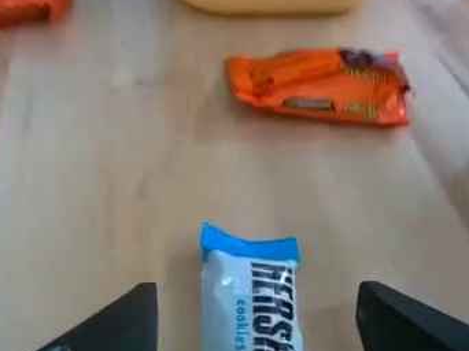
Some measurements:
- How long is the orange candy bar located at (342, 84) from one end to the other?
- 0.079 meters
